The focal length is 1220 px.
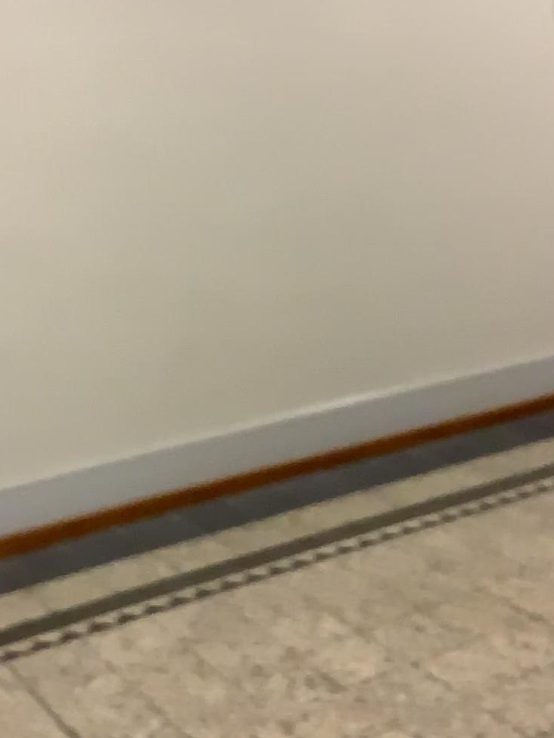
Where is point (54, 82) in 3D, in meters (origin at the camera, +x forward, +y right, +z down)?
(3.64, -0.67, -0.87)

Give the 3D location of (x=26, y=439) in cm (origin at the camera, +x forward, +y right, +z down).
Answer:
(383, -79, 22)

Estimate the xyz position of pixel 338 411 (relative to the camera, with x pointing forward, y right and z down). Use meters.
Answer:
(4.47, 0.22, 0.15)

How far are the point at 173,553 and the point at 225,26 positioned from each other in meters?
1.70

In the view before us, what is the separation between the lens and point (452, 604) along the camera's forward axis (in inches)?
130

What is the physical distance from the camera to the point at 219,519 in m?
4.00

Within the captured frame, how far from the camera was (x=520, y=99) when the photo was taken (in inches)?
185

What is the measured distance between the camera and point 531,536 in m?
3.72

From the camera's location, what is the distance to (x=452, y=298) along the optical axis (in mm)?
4696

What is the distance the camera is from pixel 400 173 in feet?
14.6

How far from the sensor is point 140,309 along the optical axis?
3.96m

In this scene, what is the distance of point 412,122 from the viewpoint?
4.42 metres

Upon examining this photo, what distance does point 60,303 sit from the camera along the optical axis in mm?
3796
